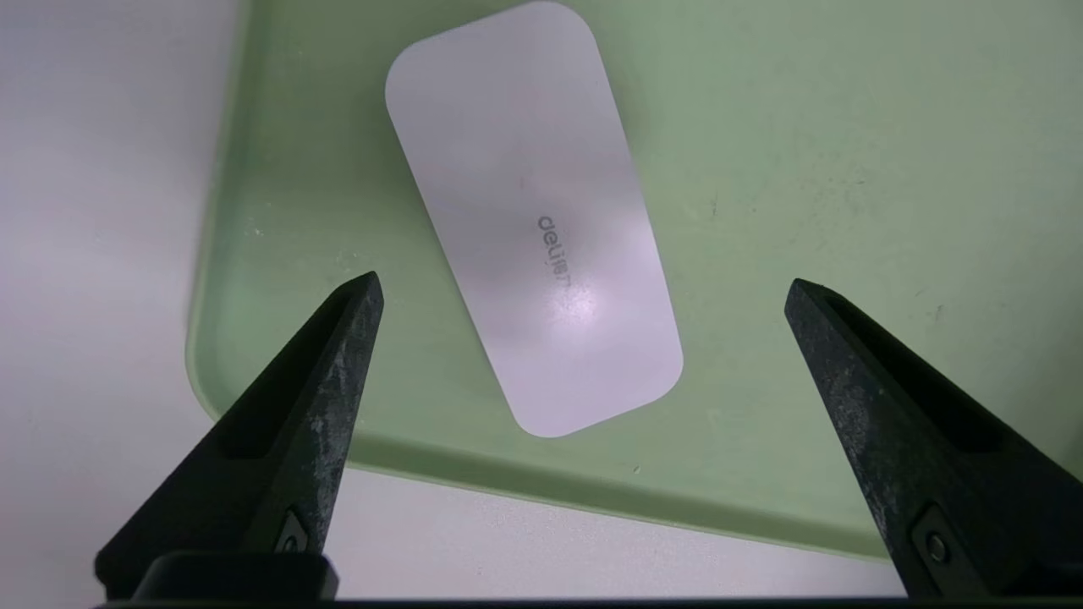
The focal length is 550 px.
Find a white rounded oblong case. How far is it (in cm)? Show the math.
Pixel: (533, 221)
Edges: (445, 255), (639, 183)
Apparent size = sqrt((639 - 445)^2 + (255 - 183)^2) = 207 px
Physical size: about 6.1 cm
Depth = focal length * physical size / apparent size = 550 * 6.1 / 207 = 16.2 cm
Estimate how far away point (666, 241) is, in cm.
19.9
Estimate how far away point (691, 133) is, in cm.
18.9
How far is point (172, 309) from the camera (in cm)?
18.1
